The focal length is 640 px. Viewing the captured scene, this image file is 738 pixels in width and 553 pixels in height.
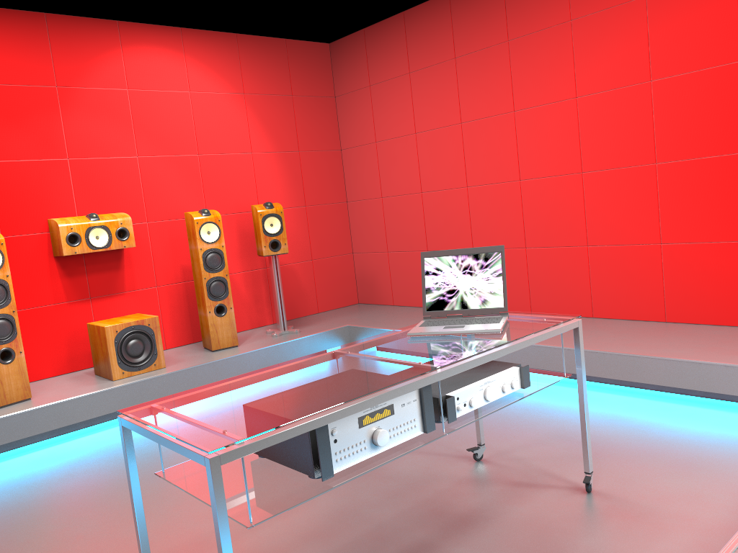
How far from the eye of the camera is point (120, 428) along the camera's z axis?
1.80 metres

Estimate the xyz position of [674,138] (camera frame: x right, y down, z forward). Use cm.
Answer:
(184, -83, 384)

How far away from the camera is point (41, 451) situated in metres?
3.66

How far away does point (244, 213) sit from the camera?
214 inches

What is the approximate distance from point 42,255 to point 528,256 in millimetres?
3451

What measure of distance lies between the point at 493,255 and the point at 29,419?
2817 mm

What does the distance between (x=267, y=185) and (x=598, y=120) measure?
9.14 feet

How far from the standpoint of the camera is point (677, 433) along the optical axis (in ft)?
9.59

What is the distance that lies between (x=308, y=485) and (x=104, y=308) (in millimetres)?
3513

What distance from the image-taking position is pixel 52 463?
345cm

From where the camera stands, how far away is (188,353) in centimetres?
477

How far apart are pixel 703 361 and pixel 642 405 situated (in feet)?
1.27

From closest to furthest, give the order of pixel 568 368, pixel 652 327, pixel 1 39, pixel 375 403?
pixel 375 403
pixel 568 368
pixel 652 327
pixel 1 39

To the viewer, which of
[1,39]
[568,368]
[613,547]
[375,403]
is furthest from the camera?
[1,39]

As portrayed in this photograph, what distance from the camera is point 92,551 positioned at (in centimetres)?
243

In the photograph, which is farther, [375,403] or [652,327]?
[652,327]

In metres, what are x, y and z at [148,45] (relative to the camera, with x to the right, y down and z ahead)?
(-1.69, -1.77, 4.88)

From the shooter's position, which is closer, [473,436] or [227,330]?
[473,436]

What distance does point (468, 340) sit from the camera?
2.19 m

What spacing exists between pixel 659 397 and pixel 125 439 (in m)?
2.77

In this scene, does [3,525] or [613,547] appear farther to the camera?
[3,525]

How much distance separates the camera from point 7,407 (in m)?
3.74

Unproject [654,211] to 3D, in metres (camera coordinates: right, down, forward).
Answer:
(1.78, -0.41, 4.00)
